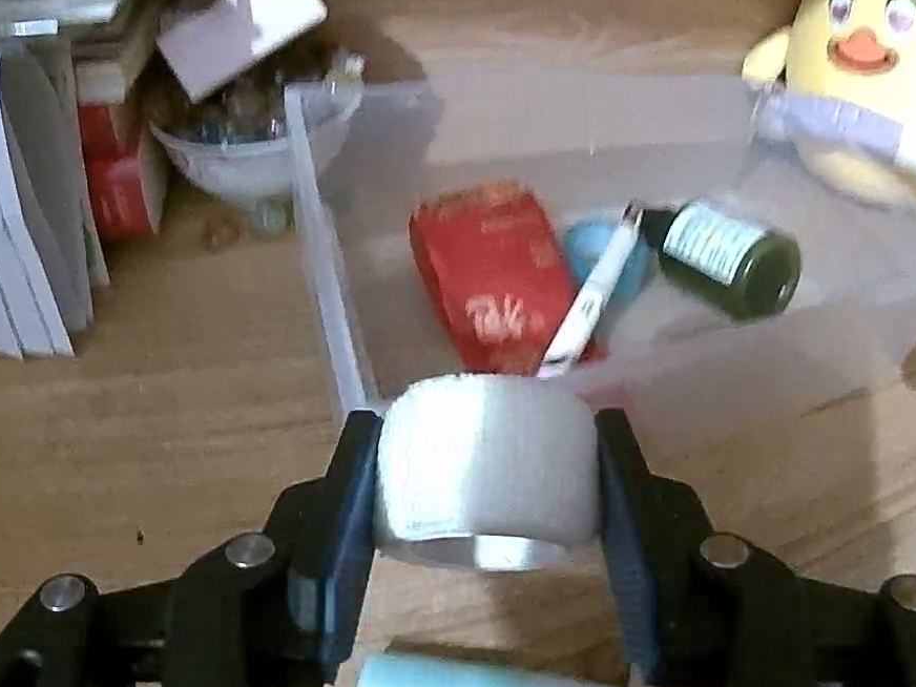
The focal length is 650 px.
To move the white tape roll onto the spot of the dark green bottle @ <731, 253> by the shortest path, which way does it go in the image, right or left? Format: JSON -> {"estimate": "right"}
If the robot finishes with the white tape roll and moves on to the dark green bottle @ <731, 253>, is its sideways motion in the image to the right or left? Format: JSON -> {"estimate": "right"}
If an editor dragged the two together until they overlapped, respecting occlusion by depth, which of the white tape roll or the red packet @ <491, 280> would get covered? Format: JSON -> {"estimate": "the red packet"}
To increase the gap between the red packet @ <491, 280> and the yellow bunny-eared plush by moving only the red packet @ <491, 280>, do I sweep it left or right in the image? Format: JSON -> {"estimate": "left"}
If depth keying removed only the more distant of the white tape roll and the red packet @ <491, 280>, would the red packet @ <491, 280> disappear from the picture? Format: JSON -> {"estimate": "yes"}
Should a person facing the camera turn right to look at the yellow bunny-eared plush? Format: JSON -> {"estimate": "no"}
